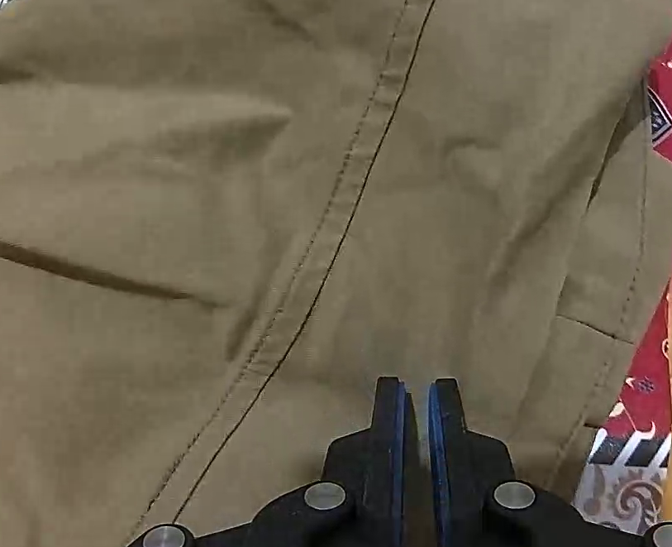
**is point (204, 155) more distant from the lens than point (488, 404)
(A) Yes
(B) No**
A

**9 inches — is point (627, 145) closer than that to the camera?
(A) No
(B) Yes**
B

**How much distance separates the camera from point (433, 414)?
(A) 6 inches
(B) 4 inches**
B

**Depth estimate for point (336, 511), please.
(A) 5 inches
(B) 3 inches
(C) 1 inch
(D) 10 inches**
B

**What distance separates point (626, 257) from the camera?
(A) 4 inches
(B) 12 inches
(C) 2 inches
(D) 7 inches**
A

